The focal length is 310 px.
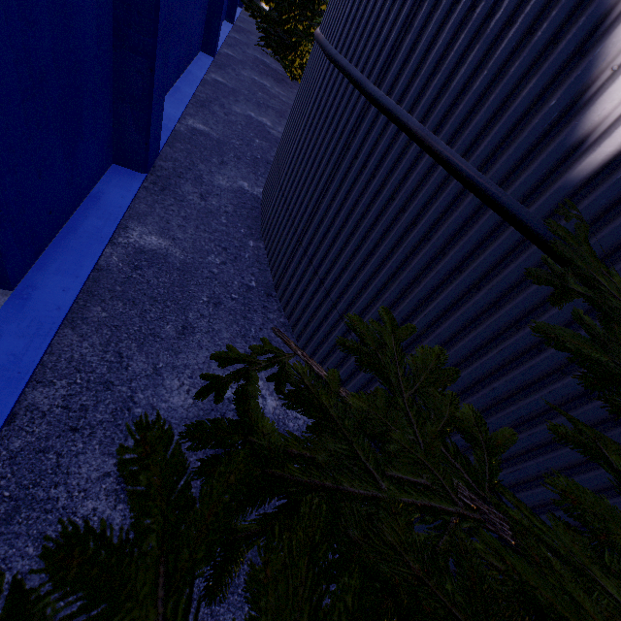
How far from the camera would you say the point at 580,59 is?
1.72 metres

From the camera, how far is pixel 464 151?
89.3 inches

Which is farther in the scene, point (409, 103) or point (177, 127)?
point (177, 127)

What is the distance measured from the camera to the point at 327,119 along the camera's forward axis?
149 inches

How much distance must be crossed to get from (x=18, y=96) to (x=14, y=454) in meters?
2.84

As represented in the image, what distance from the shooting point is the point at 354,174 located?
10.6ft

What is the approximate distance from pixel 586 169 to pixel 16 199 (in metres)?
4.36

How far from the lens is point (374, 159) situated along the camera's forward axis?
118 inches

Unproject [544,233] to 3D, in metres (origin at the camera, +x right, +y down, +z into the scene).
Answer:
(1.46, -0.48, 1.93)

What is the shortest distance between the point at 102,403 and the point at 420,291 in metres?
3.02

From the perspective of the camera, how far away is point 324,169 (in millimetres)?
3732

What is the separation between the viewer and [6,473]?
2.28m

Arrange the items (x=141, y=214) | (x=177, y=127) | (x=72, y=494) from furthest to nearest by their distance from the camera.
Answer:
(x=177, y=127)
(x=141, y=214)
(x=72, y=494)

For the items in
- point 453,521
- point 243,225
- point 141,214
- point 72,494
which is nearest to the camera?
point 453,521

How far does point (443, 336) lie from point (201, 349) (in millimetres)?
2602

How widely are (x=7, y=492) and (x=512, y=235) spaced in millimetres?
3966

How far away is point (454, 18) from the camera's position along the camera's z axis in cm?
230

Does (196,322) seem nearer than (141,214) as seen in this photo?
Yes

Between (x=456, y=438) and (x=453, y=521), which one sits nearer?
(x=453, y=521)

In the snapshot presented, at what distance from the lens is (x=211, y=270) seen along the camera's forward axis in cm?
452

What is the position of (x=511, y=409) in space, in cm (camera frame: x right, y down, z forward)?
(147, 72, 226)

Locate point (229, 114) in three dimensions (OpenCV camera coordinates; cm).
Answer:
(-232, -564, 891)

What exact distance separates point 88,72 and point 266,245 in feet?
9.85
